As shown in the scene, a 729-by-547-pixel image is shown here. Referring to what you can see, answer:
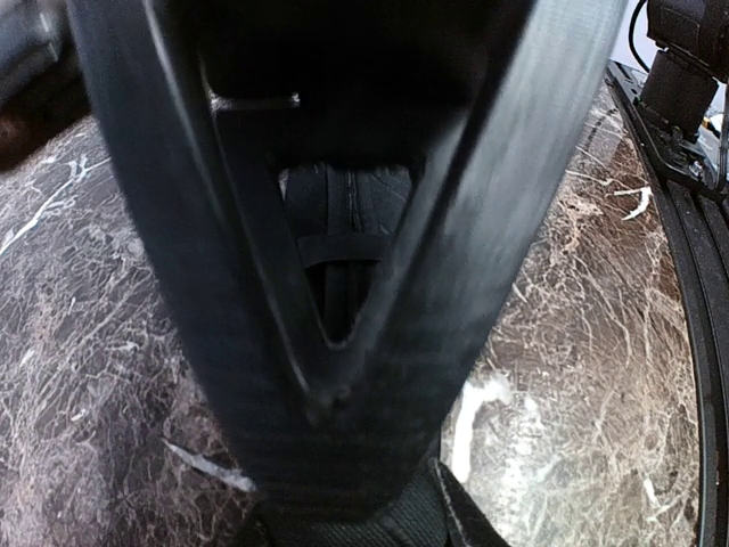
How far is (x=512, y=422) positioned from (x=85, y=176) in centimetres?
24.3

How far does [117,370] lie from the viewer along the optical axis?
4.55 inches

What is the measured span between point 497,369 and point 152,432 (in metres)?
0.113

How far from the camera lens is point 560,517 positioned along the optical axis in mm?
89

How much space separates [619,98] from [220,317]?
0.416 meters

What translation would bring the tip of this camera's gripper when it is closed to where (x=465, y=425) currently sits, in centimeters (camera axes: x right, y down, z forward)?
(3.1, -0.8, 1.8)

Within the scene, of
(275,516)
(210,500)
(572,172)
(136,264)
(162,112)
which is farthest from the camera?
(572,172)

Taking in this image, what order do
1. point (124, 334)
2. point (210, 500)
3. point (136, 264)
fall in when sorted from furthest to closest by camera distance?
point (136, 264) → point (124, 334) → point (210, 500)

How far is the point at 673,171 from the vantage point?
204 mm

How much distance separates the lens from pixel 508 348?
0.128 metres

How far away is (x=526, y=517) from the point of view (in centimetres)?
9.1

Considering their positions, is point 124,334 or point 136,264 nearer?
point 124,334

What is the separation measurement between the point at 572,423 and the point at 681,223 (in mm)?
165

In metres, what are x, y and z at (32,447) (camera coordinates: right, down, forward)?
(-0.111, 0.059, 0.093)

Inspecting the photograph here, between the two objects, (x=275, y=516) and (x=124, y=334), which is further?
(x=124, y=334)

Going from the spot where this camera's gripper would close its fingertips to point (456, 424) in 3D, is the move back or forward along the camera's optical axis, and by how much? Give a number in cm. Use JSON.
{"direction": "forward", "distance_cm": 1.8}

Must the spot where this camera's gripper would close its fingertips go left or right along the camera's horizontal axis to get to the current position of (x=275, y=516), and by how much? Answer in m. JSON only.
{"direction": "left", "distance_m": 0.019}

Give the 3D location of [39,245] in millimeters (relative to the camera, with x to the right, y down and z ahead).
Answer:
(-158, -15, 151)

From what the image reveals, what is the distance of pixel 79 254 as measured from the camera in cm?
14.8

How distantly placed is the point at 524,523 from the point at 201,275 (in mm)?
110

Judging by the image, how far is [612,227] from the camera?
0.561 feet

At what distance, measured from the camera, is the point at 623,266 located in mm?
154

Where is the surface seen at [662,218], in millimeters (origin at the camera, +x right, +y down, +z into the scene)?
(182, -34, 180)

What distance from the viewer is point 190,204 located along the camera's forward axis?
3.4cm

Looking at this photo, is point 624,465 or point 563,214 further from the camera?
point 563,214

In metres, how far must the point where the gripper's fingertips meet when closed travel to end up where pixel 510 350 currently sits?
0.068

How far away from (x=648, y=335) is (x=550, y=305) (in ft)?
0.161
